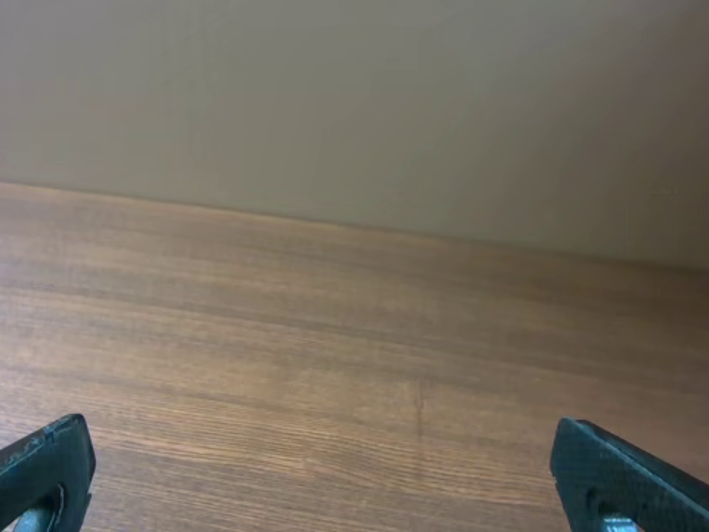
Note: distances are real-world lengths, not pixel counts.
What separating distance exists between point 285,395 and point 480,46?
1.348 feet

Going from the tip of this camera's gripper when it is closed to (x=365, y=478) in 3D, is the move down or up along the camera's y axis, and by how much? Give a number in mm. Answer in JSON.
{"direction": "down", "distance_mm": 97}

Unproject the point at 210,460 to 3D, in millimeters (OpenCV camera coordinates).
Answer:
(-89, 120, 292)

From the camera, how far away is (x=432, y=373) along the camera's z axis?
1.291 feet

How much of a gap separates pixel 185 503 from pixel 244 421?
6.7 cm

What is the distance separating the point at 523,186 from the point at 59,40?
0.57m

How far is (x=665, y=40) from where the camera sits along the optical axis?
50.4 centimetres

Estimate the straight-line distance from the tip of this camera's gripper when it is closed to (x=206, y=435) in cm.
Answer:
24.4

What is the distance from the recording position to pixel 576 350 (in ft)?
1.48

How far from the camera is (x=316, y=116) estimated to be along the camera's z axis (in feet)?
1.83

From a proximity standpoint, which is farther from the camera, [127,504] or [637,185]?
[637,185]

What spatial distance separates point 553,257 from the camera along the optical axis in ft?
2.04

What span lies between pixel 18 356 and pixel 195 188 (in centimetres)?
31.8

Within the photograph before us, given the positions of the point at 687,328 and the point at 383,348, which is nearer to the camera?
the point at 383,348

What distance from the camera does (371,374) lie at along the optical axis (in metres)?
0.38

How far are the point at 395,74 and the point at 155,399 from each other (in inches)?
16.12

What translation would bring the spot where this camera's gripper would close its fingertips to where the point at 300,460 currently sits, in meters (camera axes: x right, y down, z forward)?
(-0.030, 0.088, 0.207)

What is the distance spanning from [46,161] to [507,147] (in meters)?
0.58

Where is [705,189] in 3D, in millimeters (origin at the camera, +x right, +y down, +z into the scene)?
(418, -91, 585)

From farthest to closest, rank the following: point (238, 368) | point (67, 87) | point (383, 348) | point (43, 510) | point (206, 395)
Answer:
point (67, 87) → point (383, 348) → point (238, 368) → point (206, 395) → point (43, 510)

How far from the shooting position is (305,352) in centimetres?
39.3

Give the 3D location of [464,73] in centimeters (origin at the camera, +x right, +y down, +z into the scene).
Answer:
(12.0, -21.1, 52.7)

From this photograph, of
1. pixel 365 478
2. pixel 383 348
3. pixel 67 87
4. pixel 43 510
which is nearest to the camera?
pixel 43 510

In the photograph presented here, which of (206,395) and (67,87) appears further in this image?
(67,87)

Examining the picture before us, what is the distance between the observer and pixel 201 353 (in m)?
0.37

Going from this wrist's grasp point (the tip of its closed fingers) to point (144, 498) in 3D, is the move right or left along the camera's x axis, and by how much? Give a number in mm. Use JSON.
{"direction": "left", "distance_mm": 114}

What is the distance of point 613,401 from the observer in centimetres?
39.5
